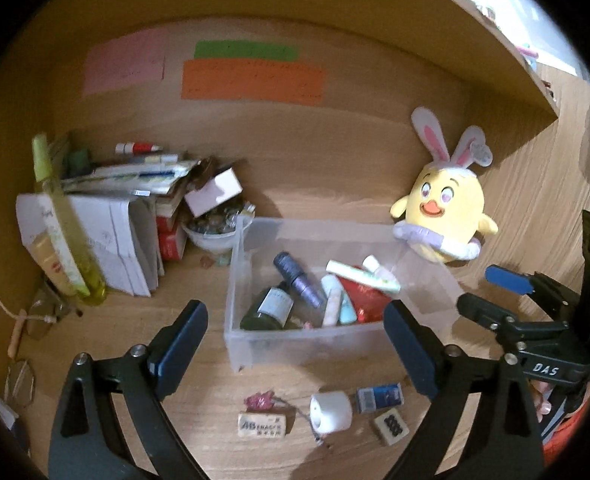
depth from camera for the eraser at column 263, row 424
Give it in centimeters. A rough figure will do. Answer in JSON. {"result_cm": 14}
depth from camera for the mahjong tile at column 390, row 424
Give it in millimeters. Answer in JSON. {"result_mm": 145}
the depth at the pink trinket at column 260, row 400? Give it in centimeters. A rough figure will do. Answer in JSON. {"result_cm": 17}
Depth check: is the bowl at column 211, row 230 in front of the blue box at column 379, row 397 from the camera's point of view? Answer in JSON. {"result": false}
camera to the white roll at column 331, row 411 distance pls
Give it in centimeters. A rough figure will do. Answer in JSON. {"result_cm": 14}
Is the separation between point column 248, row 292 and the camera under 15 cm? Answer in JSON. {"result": false}
